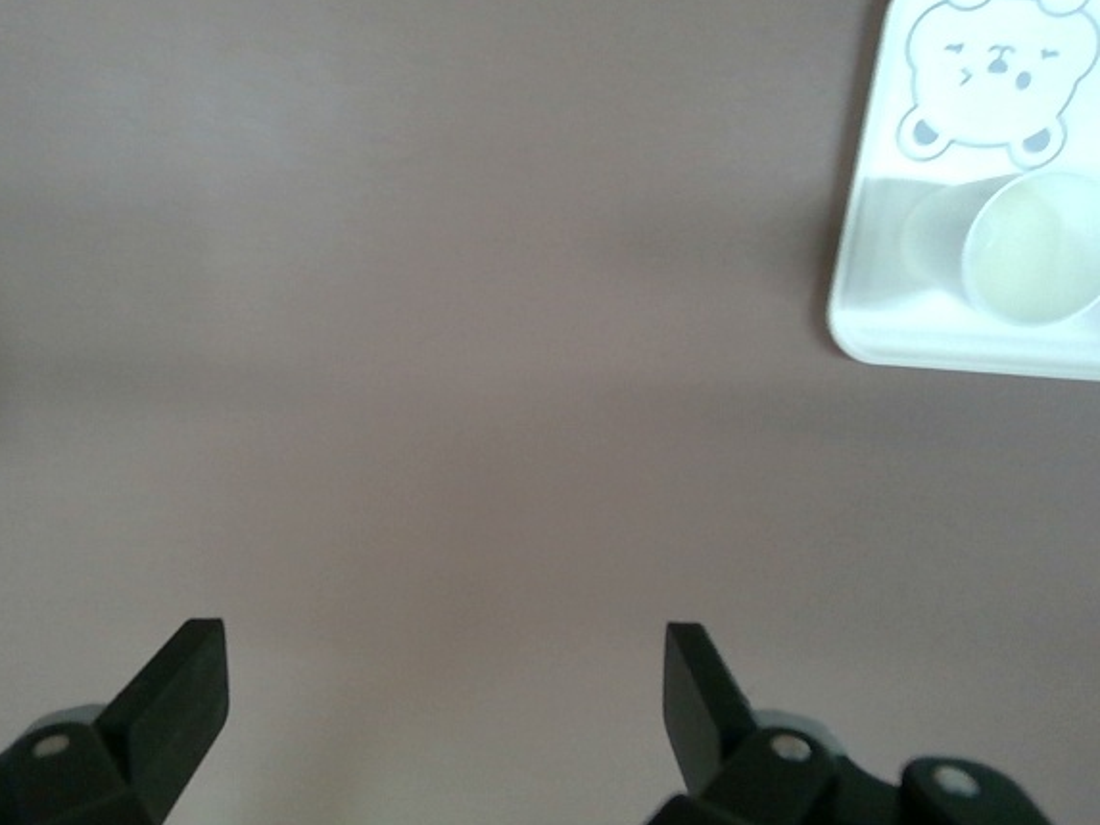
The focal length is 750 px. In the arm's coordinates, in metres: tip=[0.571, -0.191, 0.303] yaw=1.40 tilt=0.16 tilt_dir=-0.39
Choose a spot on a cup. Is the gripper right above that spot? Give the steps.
Cup: at (1012, 242)
Where the gripper would land: (491, 362)
Gap right in the image ~ 0.271 m
Gap up in the image ~ 0.073 m
Image right, in the arm's axes = (cos(yaw), sin(yaw)) = (cos(1.40), sin(1.40)) = (0.170, 0.985)
Image up, in the arm's axes = (-sin(yaw), cos(yaw)) = (-0.985, 0.170)
Move = gap right * image right + gap up * image up = 0.271 * (0.170, 0.985) + 0.073 * (-0.985, 0.170) = (-0.026, 0.279) m
New position = tip + move = (0.571, -0.191) + (-0.026, 0.279) = (0.545, 0.088) m
Length of the move = sqrt((-0.026)**2 + 0.279**2) = 0.280 m
Lined up (within 0.02 m)? 0.280 >= 0.02, so no
